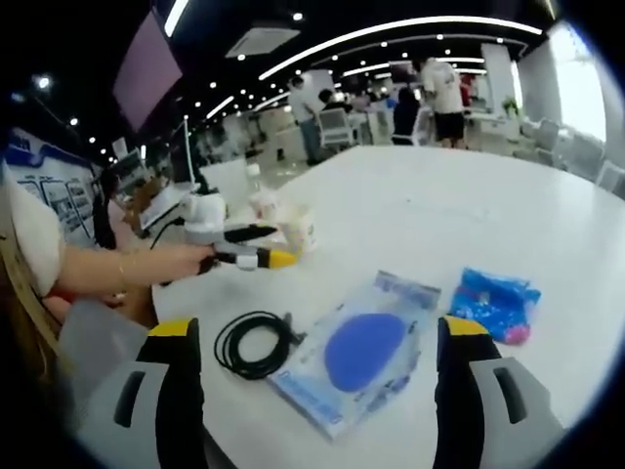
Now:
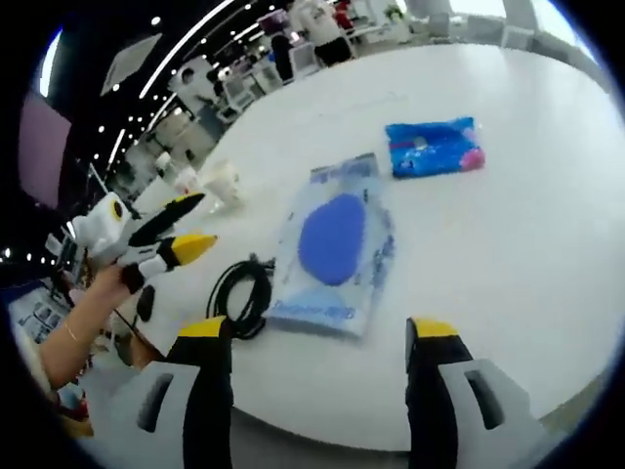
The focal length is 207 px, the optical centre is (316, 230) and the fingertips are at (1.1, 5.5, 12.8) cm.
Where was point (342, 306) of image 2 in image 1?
[335, 409]
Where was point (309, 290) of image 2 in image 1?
[317, 380]
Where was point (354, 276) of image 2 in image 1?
[359, 392]
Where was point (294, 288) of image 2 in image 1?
[306, 370]
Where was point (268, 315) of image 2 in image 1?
[272, 378]
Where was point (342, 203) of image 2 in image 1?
[388, 322]
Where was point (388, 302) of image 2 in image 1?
[369, 428]
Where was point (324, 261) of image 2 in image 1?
[343, 365]
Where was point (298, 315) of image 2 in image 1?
[296, 395]
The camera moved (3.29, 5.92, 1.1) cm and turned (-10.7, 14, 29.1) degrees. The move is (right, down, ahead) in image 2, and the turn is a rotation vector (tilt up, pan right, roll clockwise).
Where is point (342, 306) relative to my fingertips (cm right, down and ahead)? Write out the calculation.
In image 1: (335, 409)
Lens distortion: too large to triangulate
Depth by eye ≈ 17.5 cm
Right of the camera ≈ 2.3 cm
Down from the camera ≈ 6.7 cm
From the fingertips = (right, down, depth) - fingertips = (2.3, 6.7, 17.5) - (1.1, 5.5, 12.8) = (1.2, 1.2, 4.7) cm
Between the fingers? no
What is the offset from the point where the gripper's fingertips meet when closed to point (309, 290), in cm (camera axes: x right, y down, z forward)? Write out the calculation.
In image 1: (317, 380)
Lens distortion: too large to triangulate
Depth by eye ≈ 20.6 cm
Right of the camera ≈ -0.8 cm
Down from the camera ≈ 6.2 cm
From the fingertips = (right, down, depth) - fingertips = (-0.8, 6.2, 20.6) - (1.1, 5.5, 12.8) = (-1.9, 0.7, 7.8) cm
Between the fingers? no
